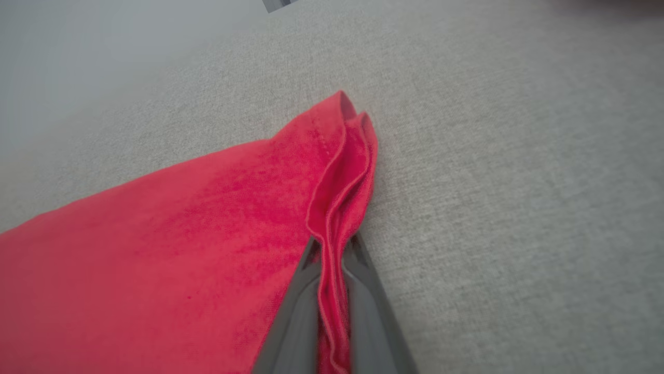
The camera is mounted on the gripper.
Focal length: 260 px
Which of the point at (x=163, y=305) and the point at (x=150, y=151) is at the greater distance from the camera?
point at (x=150, y=151)
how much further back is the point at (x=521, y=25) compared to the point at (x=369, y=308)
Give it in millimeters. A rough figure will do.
56
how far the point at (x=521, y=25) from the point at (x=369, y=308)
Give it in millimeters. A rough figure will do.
146
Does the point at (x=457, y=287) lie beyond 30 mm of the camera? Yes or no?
yes
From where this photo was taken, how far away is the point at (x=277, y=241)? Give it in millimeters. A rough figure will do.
92
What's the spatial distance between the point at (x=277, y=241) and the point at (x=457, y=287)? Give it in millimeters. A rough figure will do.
59
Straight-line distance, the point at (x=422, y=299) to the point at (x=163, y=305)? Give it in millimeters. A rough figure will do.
89
